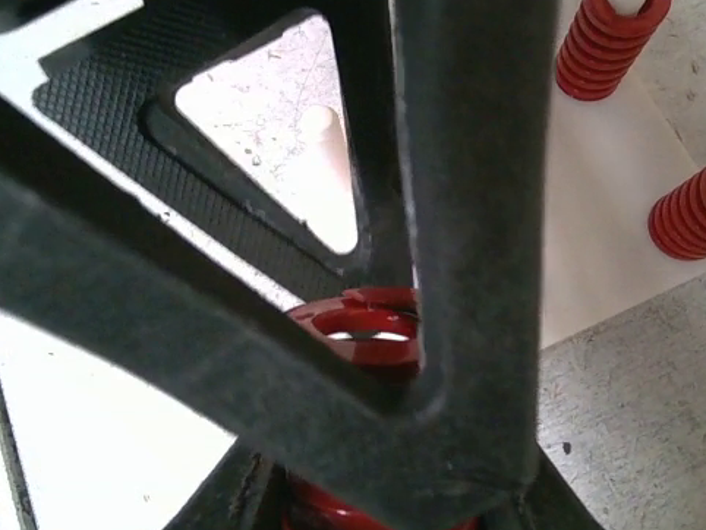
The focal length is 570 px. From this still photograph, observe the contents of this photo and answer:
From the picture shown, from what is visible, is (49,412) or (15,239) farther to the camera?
(49,412)

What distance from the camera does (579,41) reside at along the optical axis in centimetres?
21.6

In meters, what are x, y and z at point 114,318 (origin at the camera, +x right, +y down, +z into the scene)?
(-0.022, 0.005, 0.052)

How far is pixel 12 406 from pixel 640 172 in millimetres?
294

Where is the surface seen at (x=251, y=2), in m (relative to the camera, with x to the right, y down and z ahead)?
(-0.016, -0.040, 0.086)

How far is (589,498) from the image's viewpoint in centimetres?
22.3

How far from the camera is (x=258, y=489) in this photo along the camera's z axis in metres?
0.07

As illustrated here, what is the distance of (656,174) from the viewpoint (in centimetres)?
24.5

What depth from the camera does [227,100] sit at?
270mm

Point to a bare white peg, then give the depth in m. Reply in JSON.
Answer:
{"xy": [321, 138], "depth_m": 0.191}

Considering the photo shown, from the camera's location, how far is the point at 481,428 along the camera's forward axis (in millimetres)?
61

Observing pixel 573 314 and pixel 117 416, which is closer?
pixel 573 314

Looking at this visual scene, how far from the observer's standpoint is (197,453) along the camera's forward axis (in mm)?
238

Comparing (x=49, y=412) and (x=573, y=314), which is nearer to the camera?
(x=573, y=314)

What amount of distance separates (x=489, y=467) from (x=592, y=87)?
0.21 meters

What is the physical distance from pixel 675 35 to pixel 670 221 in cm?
10.9

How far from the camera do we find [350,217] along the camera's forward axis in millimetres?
241

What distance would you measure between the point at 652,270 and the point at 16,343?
0.28 m
